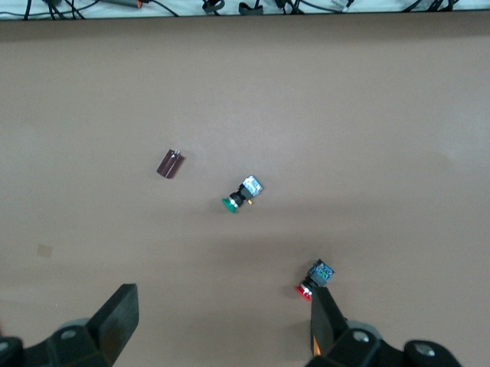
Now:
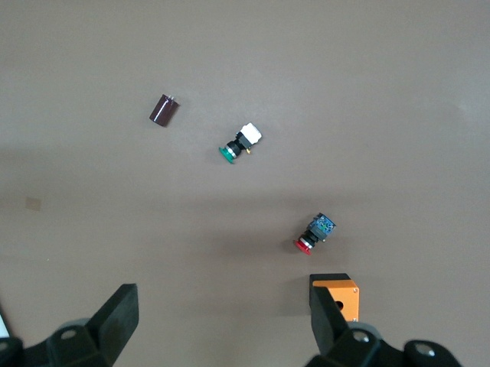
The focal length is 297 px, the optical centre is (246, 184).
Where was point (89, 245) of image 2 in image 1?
[96, 290]
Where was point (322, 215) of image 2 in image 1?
[322, 263]
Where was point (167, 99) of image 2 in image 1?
[173, 153]
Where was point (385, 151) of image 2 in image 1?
[380, 199]
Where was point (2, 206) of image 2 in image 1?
[15, 253]
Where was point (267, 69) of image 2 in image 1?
[267, 125]
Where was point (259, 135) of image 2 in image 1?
[261, 187]
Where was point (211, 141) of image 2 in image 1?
[215, 191]
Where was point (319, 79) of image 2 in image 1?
[316, 133]
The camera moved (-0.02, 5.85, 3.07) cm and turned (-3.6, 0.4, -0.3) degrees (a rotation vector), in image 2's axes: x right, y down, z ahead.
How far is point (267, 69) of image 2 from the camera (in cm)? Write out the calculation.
In image 1: (267, 125)
Lens distortion: small
Without the rotation = (267, 125) rotated by (3.6, -0.4, 0.3) degrees = (266, 105)
Shift in y = 105 - 69 = 36 px
Pixels from centre = 105 - 184 = -79 px
Depth = (focal length · move down - pixels from centre · move ahead) / shift = (297 · 5.85 - (-79) · 3.07) / 36 = (1737.45 - (-242.53)) / 36 = 1979.98 / 36 = 55.0 cm
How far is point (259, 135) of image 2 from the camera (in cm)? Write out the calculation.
In image 1: (261, 187)
Lens distortion: small
Without the rotation = (261, 187) rotated by (3.6, -0.4, 0.3) degrees = (259, 168)
Shift in y = 168 - 135 = 33 px
Pixels from centre = 168 - 184 = -16 px
Depth = (focal length · move down - pixels from centre · move ahead) / shift = (297 · 5.85 - (-16) · 3.07) / 33 = (1737.45 - (-49.12)) / 33 = 1786.57 / 33 = 54.1 cm
